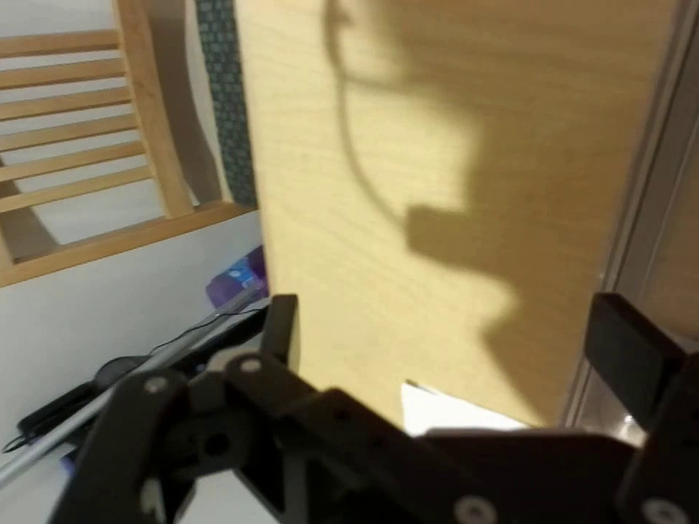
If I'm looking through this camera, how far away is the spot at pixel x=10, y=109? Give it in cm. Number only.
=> 81.0
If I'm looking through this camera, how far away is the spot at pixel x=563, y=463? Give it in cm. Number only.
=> 8.9
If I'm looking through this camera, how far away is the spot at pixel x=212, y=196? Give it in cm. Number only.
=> 109.1
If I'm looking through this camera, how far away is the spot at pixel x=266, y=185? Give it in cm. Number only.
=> 40.3
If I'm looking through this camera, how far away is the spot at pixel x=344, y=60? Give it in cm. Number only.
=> 30.7
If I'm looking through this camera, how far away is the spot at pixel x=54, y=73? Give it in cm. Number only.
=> 84.0
